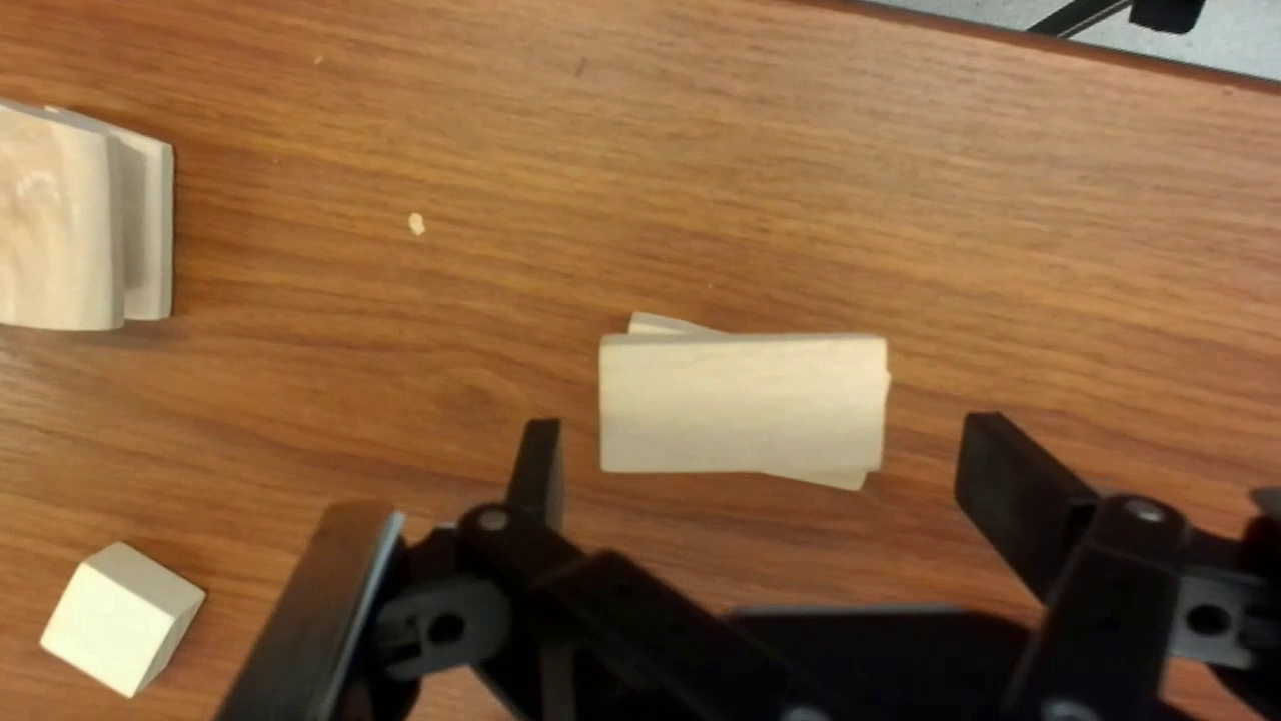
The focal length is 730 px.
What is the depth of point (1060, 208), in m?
0.19
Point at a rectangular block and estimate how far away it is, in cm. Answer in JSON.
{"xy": [744, 402], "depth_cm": 17.6}
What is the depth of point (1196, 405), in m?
0.20
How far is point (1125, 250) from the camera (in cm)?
19.5
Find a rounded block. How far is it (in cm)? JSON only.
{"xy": [55, 219], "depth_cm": 17.8}
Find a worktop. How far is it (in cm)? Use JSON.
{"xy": [349, 150], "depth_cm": 20.0}
